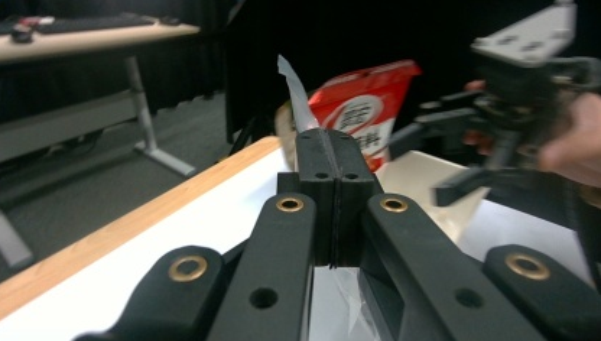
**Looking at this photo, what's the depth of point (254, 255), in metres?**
0.06

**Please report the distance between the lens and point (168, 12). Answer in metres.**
2.06

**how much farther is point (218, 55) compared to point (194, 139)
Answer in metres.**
0.56

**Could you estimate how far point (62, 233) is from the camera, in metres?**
1.31

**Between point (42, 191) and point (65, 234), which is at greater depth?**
point (42, 191)

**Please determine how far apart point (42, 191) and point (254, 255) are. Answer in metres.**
1.95

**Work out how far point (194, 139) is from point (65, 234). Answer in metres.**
0.91

